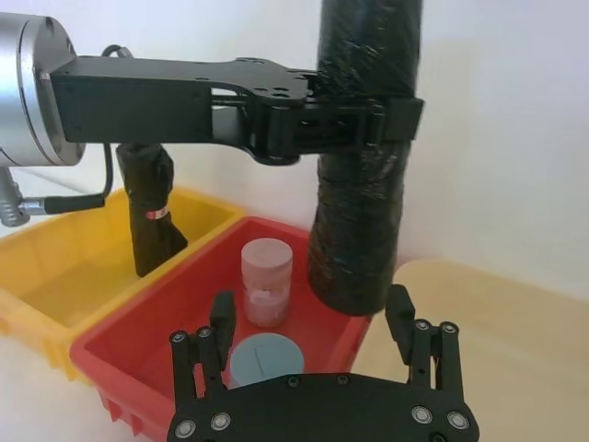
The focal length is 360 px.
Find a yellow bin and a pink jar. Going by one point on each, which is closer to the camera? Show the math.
Yellow bin: at (66, 267), depth ≈ 42.2 cm
Pink jar: at (267, 257), depth ≈ 34.4 cm
Comparison: 34.4 < 42.2
Answer: pink jar
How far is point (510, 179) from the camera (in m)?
0.321
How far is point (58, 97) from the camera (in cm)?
12.6
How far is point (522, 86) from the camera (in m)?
0.288
